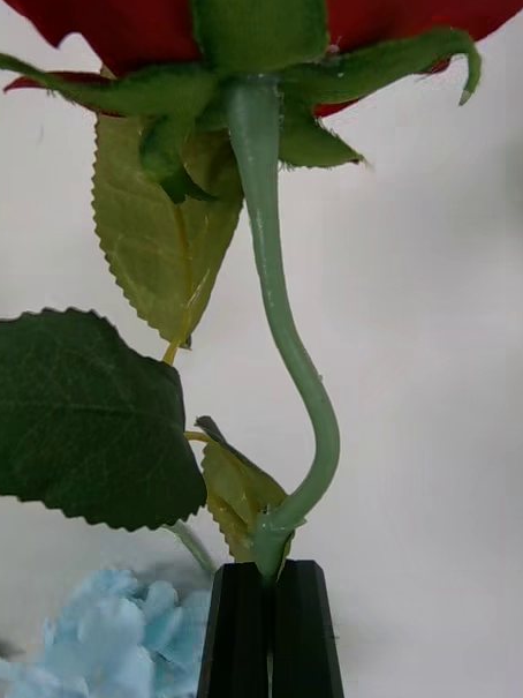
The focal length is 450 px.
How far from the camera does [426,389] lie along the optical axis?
0.793 feet

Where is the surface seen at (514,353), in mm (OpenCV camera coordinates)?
(130, 2, 231)

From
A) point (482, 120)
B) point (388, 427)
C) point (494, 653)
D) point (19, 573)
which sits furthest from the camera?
point (19, 573)

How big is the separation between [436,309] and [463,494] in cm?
10.8

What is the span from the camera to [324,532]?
27.2cm

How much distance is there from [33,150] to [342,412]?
0.21m

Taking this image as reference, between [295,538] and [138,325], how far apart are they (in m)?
0.16

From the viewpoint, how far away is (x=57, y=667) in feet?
0.75

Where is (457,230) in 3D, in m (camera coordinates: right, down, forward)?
(0.095, -0.058, 0.219)

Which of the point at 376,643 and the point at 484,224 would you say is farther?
the point at 376,643

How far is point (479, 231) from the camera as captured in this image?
0.715 feet

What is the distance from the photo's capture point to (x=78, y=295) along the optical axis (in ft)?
0.82

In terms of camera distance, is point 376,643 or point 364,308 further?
point 376,643

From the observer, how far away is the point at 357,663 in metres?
0.30

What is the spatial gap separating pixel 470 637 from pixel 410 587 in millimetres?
52

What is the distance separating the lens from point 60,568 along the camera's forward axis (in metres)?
0.30

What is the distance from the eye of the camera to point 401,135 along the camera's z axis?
0.21m

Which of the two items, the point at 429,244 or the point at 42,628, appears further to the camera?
the point at 42,628

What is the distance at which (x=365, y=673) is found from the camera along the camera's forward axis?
11.70 inches

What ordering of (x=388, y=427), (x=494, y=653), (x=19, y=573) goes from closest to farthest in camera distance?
1. (x=388, y=427)
2. (x=494, y=653)
3. (x=19, y=573)

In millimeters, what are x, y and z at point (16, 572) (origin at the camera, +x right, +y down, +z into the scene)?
(-169, 155, 309)

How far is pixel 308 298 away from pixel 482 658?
255mm

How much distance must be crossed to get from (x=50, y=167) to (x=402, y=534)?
0.929ft
